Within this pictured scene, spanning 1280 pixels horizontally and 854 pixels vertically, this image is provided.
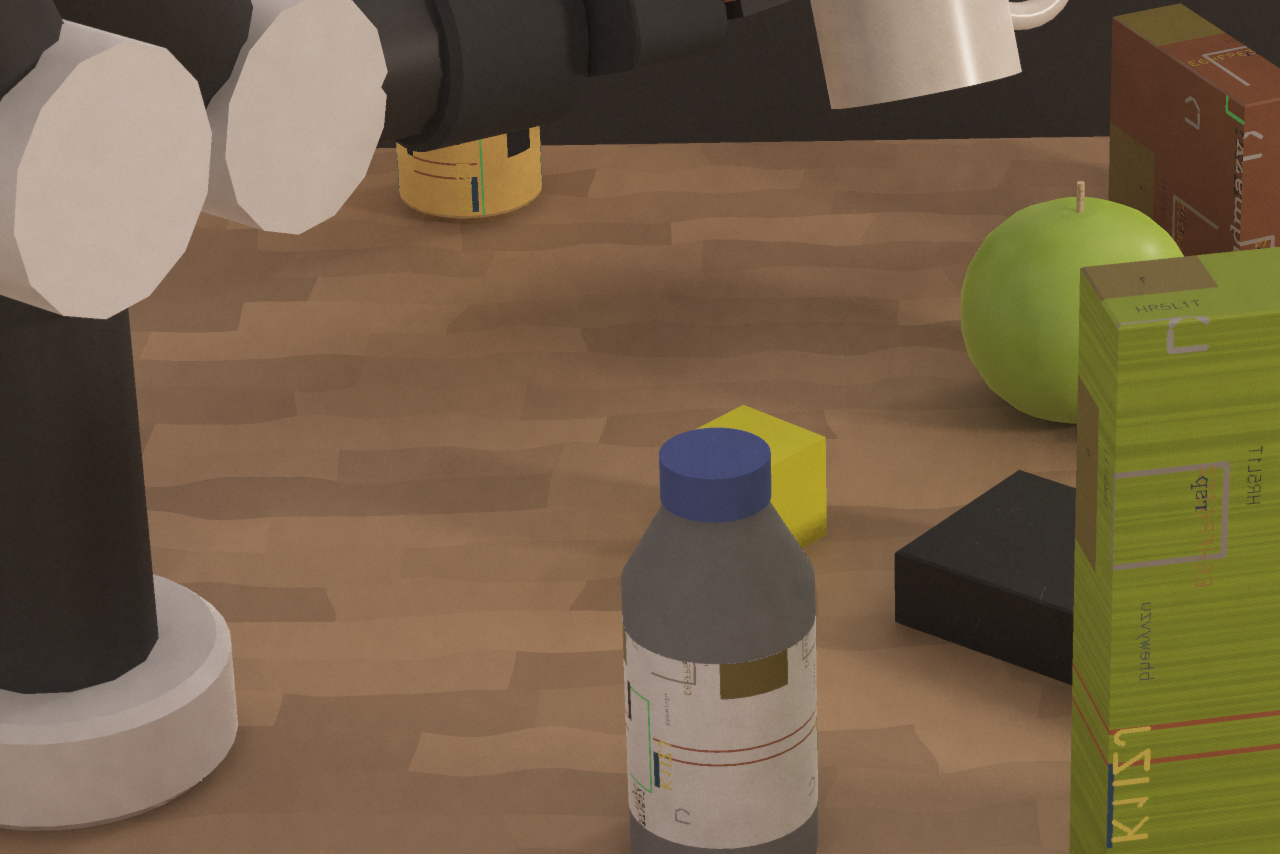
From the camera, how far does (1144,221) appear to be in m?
1.415

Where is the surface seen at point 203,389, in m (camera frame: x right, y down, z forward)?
(-0.149, -0.013, 1.476)

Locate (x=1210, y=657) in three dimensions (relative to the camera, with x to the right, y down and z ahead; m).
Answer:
(0.149, 0.060, 1.133)

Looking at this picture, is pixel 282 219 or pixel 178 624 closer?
pixel 178 624

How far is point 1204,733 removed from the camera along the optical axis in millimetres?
1144

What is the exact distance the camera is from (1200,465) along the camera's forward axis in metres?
1.107

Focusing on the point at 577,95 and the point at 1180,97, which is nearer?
the point at 577,95

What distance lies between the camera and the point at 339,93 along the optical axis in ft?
4.446

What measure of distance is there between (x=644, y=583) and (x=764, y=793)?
68mm

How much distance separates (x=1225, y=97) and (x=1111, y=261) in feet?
0.413

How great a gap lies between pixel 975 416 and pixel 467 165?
23.9cm

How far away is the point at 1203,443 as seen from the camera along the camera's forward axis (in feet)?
3.622

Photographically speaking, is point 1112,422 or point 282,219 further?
point 282,219

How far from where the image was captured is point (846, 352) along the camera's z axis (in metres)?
1.487

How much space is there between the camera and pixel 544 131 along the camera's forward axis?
193.0cm

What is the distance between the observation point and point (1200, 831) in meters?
1.158

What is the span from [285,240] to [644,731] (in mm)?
452

